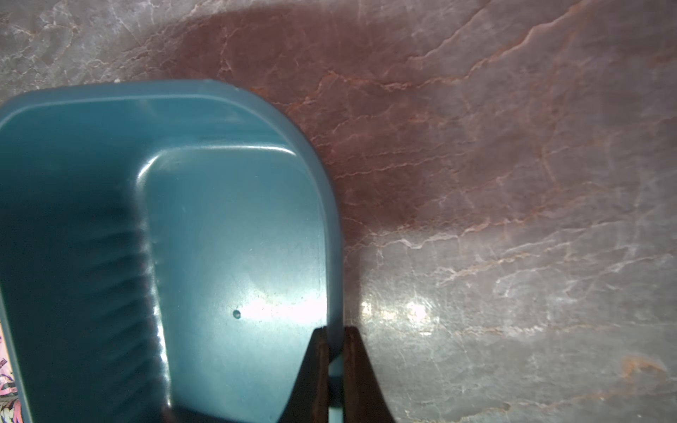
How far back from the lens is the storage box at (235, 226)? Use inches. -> about 6 inches
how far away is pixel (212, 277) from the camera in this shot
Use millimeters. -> about 156 millimeters
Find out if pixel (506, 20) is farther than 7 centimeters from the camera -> yes
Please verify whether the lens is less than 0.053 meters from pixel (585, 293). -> no
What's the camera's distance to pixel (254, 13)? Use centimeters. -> about 13 centimeters
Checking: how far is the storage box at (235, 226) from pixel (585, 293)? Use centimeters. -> about 20 centimeters
